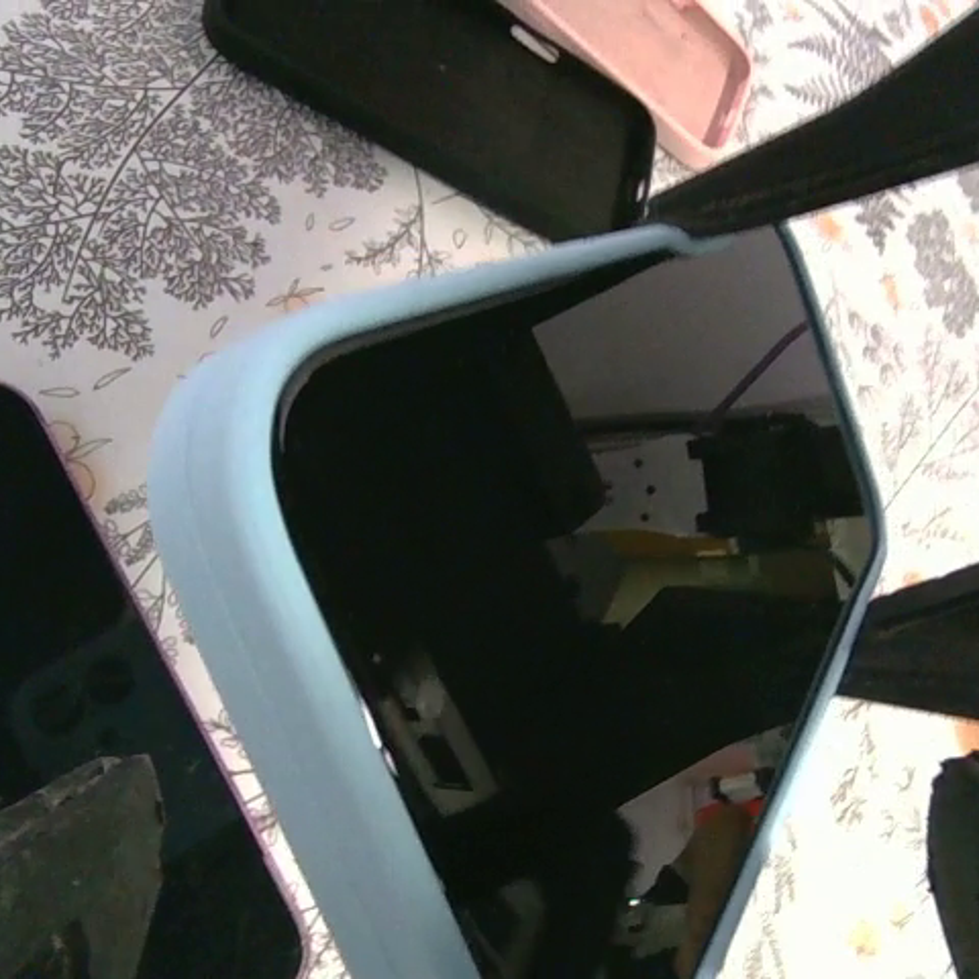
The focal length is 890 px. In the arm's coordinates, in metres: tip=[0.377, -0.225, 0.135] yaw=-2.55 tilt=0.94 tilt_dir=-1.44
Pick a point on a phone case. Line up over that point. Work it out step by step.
Phone case: pixel (429, 72)
Where the gripper would land: (542, 806)
Error right in the picture ≈ 0.029 m (measured parallel to the ground, though from here the point appears left of the landing spot)
Error up in the picture ≈ 0.228 m
Picture right, in the arm's axes = (cos(yaw), sin(yaw)) = (cos(-2.55), sin(-2.55)) = (-0.830, -0.558)
Picture up, in the arm's axes = (-sin(yaw), cos(yaw)) = (0.558, -0.830)
Move = error right × picture right + error up × picture up = 0.029 × (-0.830, -0.558) + 0.228 × (0.558, -0.830) = (0.103, -0.205) m
Target = tip + move = (0.377, -0.225) + (0.103, -0.205) = (0.480, -0.430) m
Length of the move = √(0.103² + (-0.205)²) = 0.229 m
Already lined up (within 0.02 m)? 0.229 ≥ 0.02, so no
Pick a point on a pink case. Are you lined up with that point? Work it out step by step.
Pink case: pixel (670, 72)
Where the gripper would land: (542, 806)
Error right in the picture ≈ 0.136 m
Error up in the picture ≈ 0.286 m
Picture right, in the arm's axes = (cos(yaw), sin(yaw)) = (cos(-2.55), sin(-2.55)) = (-0.830, -0.558)
Picture up, in the arm's axes = (-sin(yaw), cos(yaw)) = (0.558, -0.830)
Move = error right × picture right + error up × picture up = 0.136 × (-0.830, -0.558) + 0.286 × (0.558, -0.830) = (0.047, -0.313) m
Target = tip + move = (0.377, -0.225) + (0.047, -0.313) = (0.424, -0.538) m
Length of the move = √(0.047² + (-0.313)²) = 0.317 m
Lined up (within 0.02 m)? 0.317 ≥ 0.02, so no
